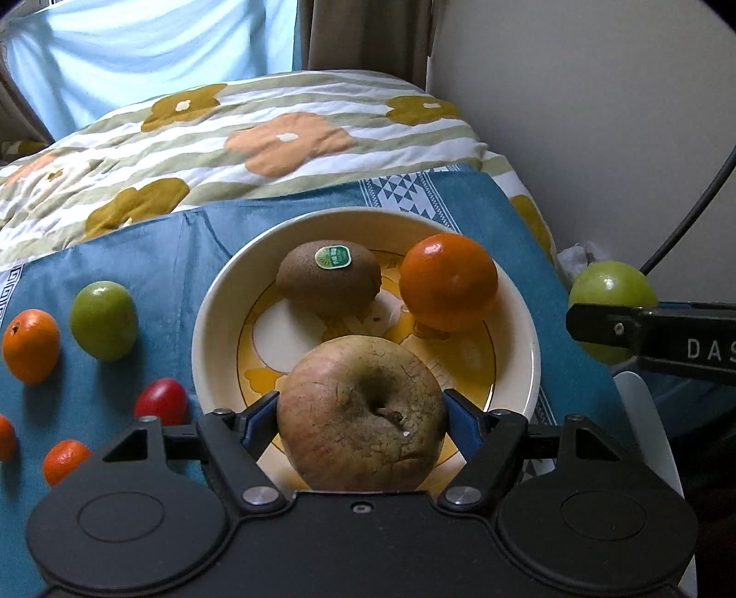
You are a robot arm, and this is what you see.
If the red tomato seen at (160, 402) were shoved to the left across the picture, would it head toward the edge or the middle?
the edge
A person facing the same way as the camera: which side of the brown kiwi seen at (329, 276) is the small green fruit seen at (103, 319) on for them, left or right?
left
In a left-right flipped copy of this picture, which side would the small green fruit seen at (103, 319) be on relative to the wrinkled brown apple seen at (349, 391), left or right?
right
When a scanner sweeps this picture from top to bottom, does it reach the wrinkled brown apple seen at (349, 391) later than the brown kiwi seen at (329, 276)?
yes
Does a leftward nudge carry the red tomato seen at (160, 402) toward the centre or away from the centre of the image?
away from the centre
